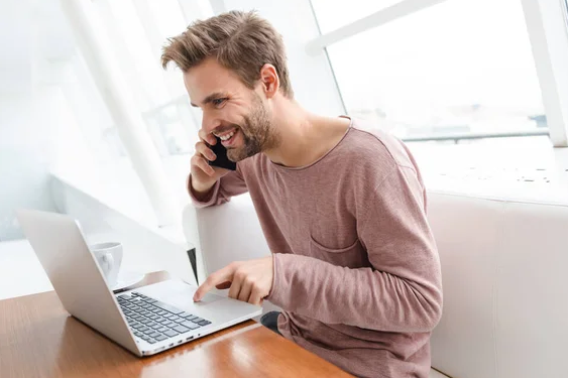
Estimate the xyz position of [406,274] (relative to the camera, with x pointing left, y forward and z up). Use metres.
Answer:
(-0.22, 0.93, -0.16)

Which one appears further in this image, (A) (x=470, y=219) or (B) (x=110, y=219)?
(B) (x=110, y=219)

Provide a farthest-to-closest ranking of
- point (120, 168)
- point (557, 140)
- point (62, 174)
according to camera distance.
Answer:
1. point (120, 168)
2. point (62, 174)
3. point (557, 140)

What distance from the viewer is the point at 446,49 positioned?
218cm

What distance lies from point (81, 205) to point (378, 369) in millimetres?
4502

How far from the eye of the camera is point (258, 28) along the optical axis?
1.15 meters

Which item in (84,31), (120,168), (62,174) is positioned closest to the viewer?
(84,31)

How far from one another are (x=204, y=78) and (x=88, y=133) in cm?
476

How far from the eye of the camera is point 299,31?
2.59 m

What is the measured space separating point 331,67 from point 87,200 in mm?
3287

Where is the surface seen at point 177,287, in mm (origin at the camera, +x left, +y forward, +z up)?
(223, 1074, -206)

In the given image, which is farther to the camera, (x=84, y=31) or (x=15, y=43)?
(x=15, y=43)

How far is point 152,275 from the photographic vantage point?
3.99 ft

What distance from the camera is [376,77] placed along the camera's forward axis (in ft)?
8.53

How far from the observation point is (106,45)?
3219 mm

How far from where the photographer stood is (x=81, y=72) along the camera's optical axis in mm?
5267

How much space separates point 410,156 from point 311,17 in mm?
1676

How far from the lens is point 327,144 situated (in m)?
1.10

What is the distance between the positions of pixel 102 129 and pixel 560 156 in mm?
5025

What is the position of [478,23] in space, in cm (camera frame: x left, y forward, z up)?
(-75, 197, 63)

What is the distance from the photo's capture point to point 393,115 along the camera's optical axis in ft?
8.62

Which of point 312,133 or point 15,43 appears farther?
point 15,43

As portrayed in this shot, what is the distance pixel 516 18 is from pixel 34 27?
4152mm
